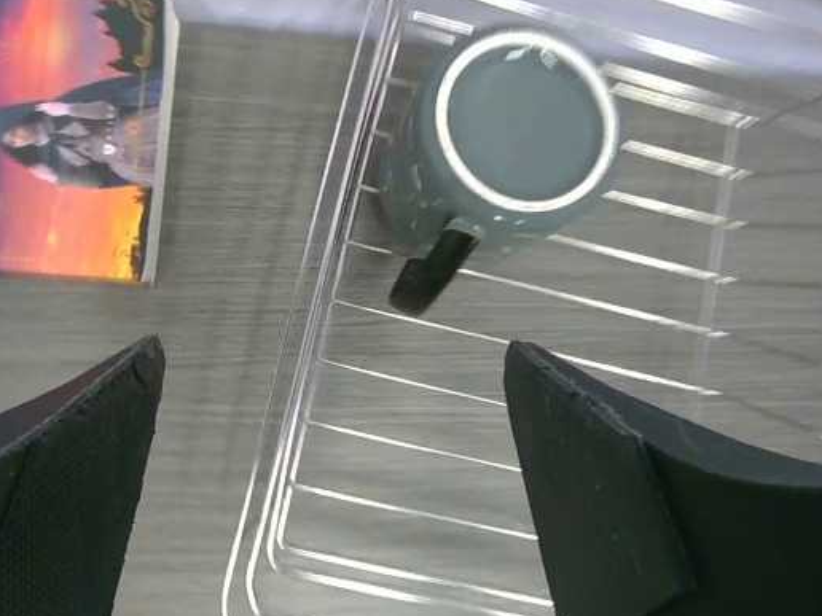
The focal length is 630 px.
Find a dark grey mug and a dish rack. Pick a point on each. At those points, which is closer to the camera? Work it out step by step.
Dark grey mug: at (501, 156), depth ~ 23.3 cm
Dish rack: at (706, 292), depth ~ 35.7 cm
Compare the depths: 23.3 < 35.7
Closer to the camera: dark grey mug
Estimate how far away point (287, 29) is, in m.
0.35
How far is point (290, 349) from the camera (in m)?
0.33
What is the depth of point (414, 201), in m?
0.26
